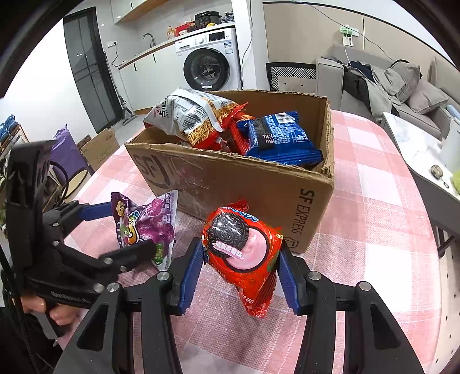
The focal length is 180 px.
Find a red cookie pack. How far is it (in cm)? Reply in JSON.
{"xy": [241, 247], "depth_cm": 9.8}
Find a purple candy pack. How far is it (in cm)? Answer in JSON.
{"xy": [149, 221], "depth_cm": 15.1}
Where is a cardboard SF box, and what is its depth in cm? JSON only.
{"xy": [244, 184], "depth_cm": 11.6}
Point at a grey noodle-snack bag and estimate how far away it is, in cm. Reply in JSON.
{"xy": [187, 114], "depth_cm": 14.3}
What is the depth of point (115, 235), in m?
0.199
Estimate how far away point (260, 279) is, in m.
0.097
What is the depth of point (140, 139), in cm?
16.9
